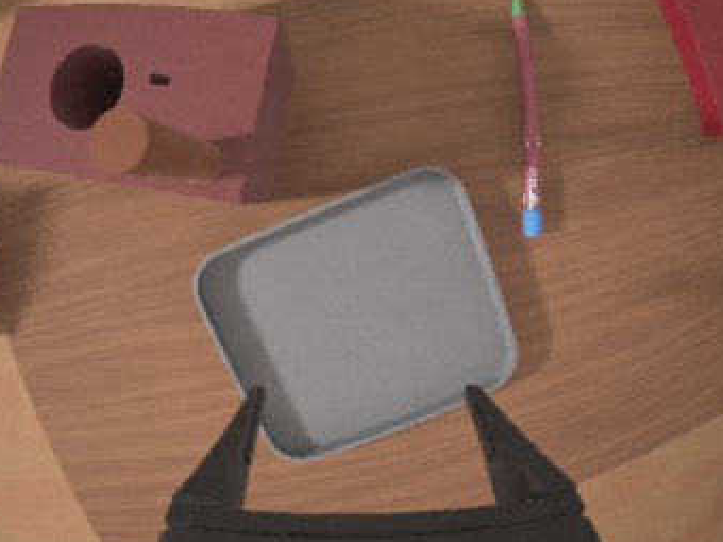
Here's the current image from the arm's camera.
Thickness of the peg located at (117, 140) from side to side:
0.5 inches
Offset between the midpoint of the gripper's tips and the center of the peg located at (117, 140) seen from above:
3.6 inches
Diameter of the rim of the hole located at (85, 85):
1.3 inches
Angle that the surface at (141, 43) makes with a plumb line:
90 degrees
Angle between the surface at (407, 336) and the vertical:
90 degrees
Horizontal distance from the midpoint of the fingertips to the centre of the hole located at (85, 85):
5.7 inches
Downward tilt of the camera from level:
80 degrees
